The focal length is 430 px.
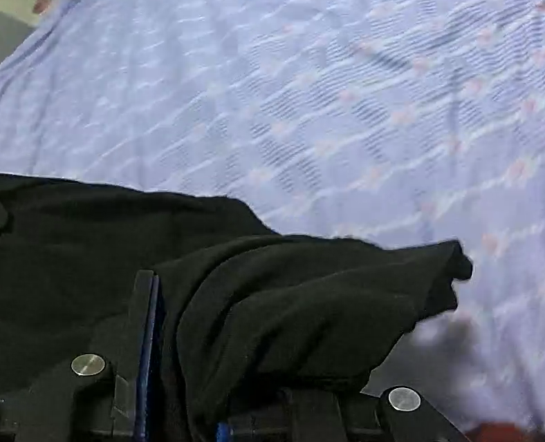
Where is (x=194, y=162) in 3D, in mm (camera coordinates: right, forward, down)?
(-99, 536, -75)

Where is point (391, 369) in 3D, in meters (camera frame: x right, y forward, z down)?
(0.092, 0.298, 0.110)

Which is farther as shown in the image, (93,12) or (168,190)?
(93,12)

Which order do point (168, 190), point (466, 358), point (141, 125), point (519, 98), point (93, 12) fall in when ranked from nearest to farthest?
1. point (466, 358)
2. point (519, 98)
3. point (168, 190)
4. point (141, 125)
5. point (93, 12)

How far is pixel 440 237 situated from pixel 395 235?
0.041 metres

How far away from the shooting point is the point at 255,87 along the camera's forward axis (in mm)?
522

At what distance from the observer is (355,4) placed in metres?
0.479

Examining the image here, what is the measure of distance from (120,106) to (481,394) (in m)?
0.683

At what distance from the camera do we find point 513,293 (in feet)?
0.939

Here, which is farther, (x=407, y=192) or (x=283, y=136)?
(x=283, y=136)

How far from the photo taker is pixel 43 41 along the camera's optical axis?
1.119m

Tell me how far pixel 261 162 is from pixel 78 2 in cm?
118.7

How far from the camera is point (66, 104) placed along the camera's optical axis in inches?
33.69

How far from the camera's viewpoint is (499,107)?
34.3 cm

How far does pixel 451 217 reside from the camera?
0.337m

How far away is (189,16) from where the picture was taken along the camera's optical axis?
0.683 meters

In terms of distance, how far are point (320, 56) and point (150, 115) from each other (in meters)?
0.288
